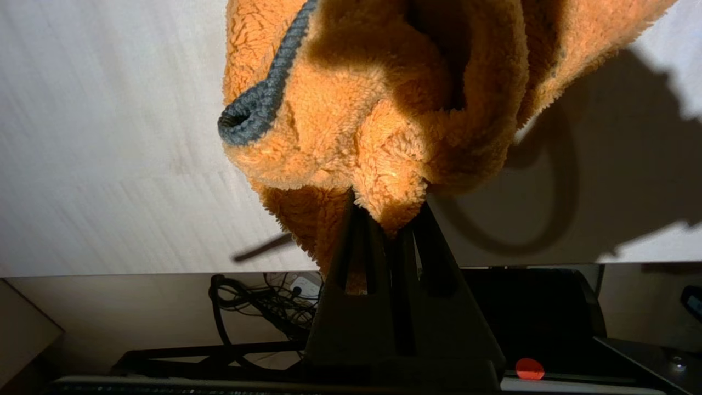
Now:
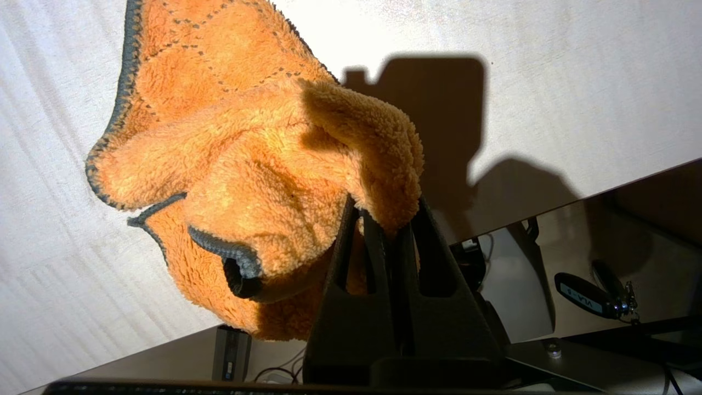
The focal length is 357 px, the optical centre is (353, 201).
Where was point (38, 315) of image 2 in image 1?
[198, 214]
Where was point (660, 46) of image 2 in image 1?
out of view
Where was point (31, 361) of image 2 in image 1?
[181, 251]
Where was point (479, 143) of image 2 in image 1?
out of view
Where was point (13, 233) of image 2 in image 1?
[196, 132]
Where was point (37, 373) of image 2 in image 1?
[183, 262]
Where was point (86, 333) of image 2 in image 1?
[238, 241]
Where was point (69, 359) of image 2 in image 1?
[215, 258]
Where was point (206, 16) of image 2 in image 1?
out of view
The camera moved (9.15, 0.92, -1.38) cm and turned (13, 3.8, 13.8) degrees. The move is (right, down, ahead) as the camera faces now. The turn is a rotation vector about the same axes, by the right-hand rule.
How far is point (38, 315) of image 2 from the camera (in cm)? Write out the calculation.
Match in image 1: (198, 214)
Lens distortion: small
Without the rotation = (198, 214) rotated by (-13, -3.8, -13.8) degrees = (179, 342)
Disparity in x = 179 − 38 = 141 px
Pixels from centre = 179 − 353 = -174 px
Depth = (focal length × move right − pixels from centre × move ahead) ÷ disparity = (357 × 9.15 − (-174) × (-1.38)) ÷ 141 = (3266.55 − 240.12) ÷ 141 = 3026.43 ÷ 141 = 21.5 cm
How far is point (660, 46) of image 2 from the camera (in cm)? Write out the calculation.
Match in image 1: out of view, so can't triangulate
Depth by eye ≈ 16.8 cm
